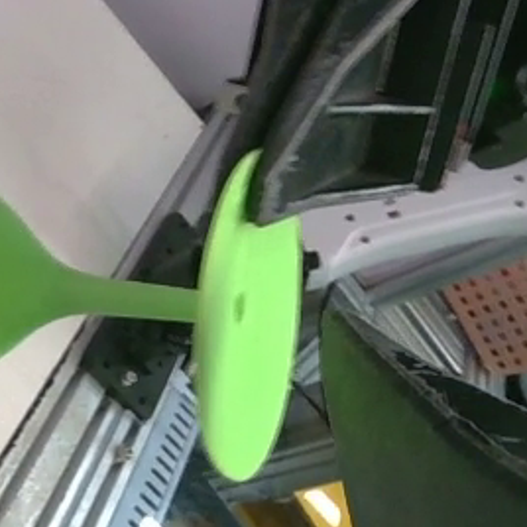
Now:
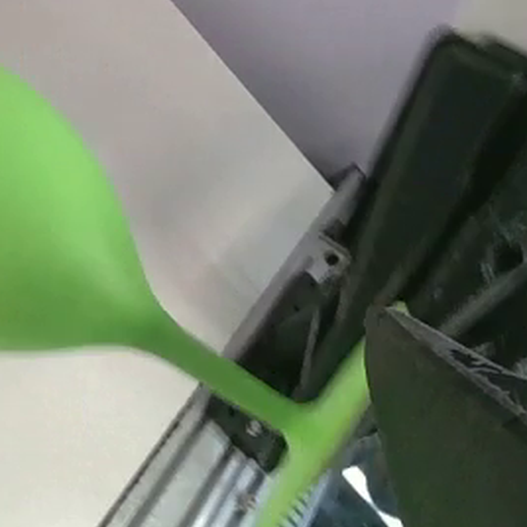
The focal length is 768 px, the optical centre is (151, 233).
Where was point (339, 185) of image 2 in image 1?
[209, 117]
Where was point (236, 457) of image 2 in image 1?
[113, 409]
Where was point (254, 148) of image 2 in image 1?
[124, 81]
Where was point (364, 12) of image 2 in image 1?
out of view
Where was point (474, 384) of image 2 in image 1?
on the gripper
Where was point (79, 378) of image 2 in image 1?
out of view
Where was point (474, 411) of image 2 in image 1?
on the gripper
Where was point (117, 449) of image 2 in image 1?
out of view
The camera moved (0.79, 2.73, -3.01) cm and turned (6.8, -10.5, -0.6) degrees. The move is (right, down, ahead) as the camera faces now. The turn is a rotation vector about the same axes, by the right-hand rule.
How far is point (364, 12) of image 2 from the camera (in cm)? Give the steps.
Match in image 1: out of view, so can't triangulate
Depth by eye ≈ 77.7 cm
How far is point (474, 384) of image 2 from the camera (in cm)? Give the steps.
Match in image 1: it moves with the camera, so can't triangulate
Depth by eye ≈ 10.2 cm
